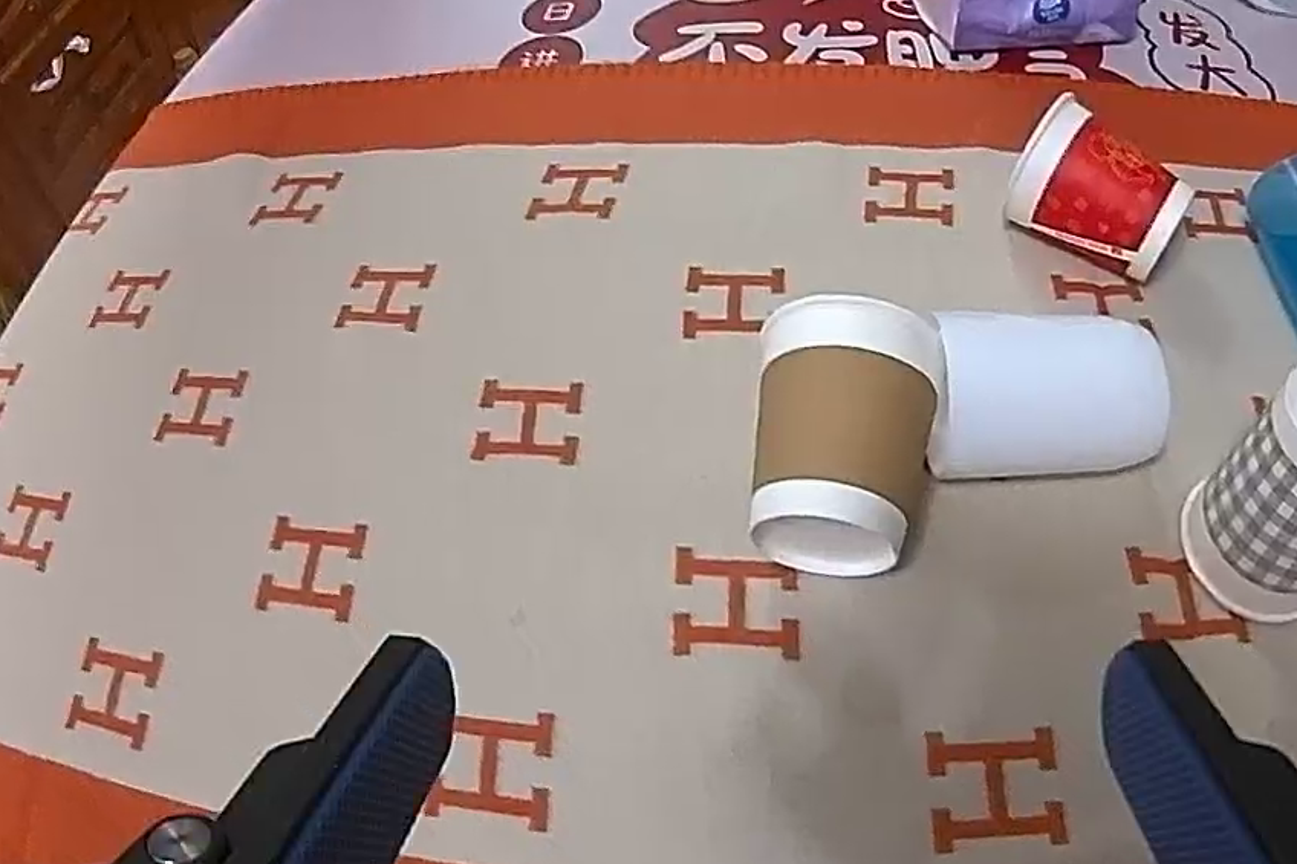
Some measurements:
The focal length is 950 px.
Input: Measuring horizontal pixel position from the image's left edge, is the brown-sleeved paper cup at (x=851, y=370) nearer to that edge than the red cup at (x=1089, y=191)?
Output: Yes
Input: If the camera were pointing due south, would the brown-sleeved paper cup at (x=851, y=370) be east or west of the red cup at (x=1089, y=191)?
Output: East
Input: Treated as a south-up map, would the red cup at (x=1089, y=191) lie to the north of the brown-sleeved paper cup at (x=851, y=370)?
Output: No
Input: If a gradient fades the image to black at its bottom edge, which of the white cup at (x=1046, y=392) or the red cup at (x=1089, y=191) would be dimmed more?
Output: The white cup
